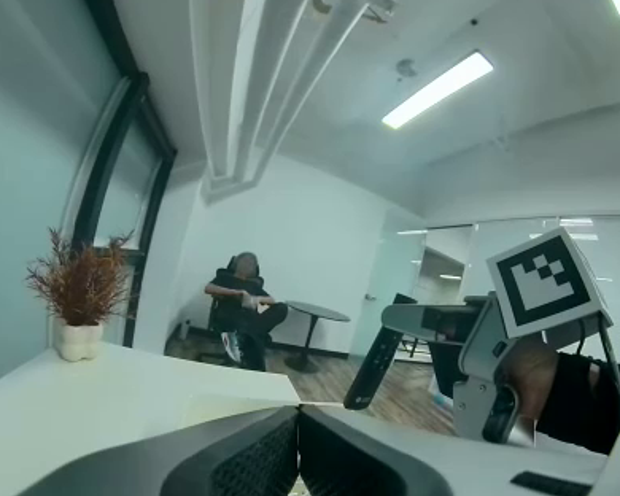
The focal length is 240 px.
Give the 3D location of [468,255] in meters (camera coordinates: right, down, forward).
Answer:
(2.124, 0.044, 2.934)

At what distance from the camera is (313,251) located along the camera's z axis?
3238 mm

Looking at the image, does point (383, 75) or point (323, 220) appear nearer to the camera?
point (383, 75)

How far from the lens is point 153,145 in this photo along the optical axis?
1478 mm

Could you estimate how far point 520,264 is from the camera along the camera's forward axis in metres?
0.140

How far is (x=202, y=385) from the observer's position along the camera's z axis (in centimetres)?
44.8

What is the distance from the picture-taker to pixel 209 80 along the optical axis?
127.0 centimetres

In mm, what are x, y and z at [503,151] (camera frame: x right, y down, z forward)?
(2531, -1345, 2671)

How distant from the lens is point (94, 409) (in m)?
0.249

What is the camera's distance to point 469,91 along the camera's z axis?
7.116ft

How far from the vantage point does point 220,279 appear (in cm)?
213.8

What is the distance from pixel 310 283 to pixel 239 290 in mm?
1326

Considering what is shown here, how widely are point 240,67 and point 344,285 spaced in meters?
2.792

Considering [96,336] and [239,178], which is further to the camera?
[239,178]

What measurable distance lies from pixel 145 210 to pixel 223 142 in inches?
35.74

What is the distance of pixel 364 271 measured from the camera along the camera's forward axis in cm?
348.0

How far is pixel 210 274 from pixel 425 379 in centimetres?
350.1

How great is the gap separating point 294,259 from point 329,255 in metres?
0.505

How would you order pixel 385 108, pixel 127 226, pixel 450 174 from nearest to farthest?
pixel 127 226, pixel 385 108, pixel 450 174

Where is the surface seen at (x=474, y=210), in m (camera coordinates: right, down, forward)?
(2.243, -0.566, 2.979)

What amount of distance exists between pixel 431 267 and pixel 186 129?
12.762ft

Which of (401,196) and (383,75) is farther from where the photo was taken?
(401,196)

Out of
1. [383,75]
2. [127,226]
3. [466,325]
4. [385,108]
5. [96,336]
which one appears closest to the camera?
[466,325]
